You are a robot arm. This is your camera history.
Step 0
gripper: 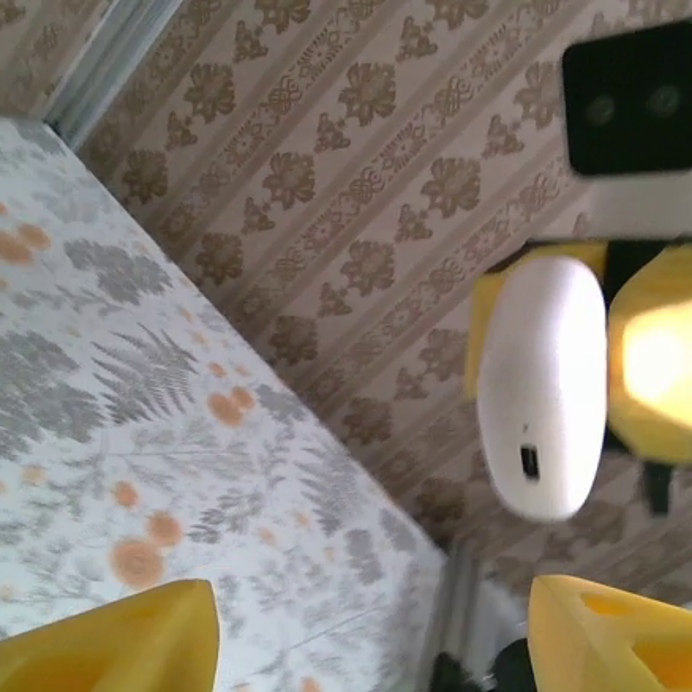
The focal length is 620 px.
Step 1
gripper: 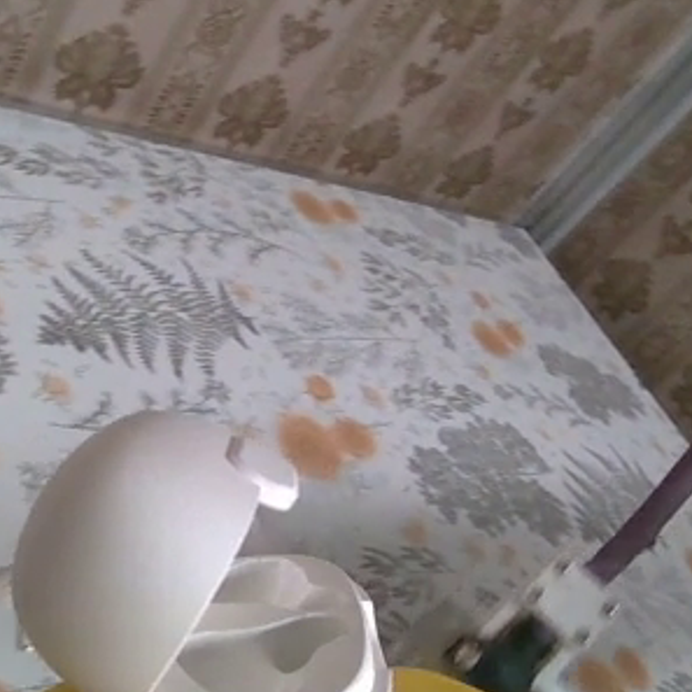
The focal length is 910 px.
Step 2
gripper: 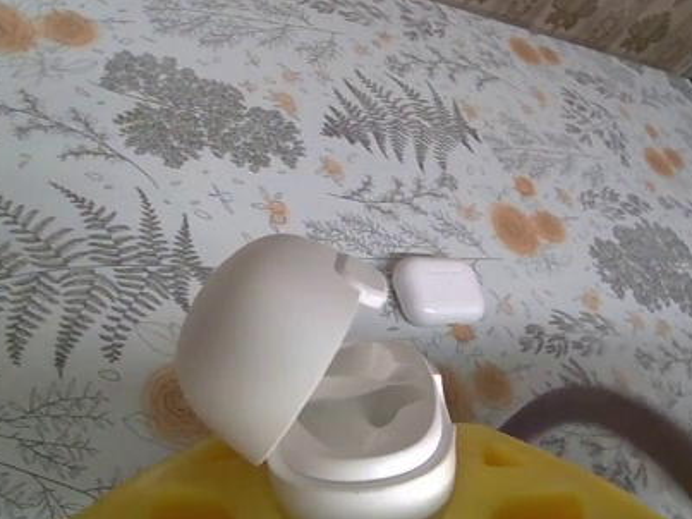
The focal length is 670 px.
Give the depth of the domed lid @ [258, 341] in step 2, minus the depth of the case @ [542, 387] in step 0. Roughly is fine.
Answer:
-0.03m
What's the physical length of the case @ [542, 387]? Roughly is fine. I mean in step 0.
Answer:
0.05m
